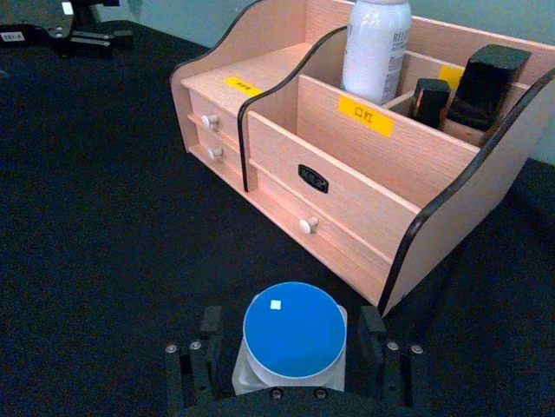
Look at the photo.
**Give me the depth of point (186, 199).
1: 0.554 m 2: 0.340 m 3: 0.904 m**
2

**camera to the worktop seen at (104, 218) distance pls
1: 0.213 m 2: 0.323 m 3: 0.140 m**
2

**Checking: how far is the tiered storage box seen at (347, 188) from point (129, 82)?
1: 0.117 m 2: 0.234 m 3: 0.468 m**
3

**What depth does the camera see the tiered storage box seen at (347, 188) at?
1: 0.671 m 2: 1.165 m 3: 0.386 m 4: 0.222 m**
4

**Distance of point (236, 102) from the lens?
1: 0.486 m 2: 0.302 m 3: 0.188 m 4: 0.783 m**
2

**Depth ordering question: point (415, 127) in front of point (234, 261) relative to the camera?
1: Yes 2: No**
1

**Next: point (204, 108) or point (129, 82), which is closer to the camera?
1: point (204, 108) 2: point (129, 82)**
1

